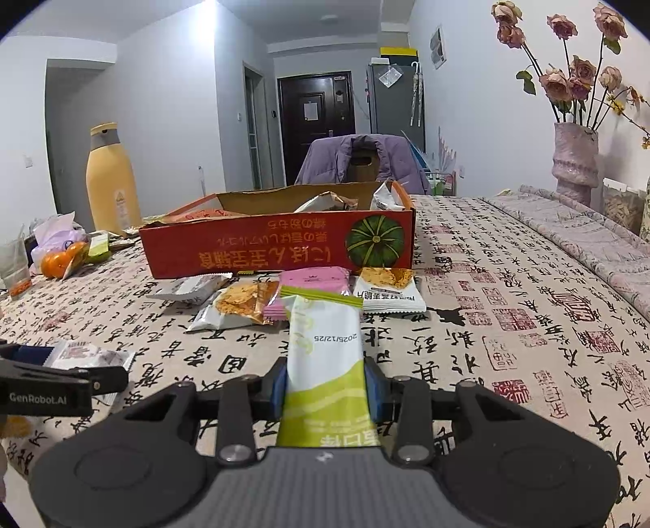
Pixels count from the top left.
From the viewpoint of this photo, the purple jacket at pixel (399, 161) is 1.18 m away.
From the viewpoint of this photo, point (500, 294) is 0.26 m away.
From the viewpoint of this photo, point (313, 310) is 0.17 m away.
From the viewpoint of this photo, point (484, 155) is 1.33 m away.
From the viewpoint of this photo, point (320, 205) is 0.33 m away.
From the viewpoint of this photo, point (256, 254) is 0.31 m away.
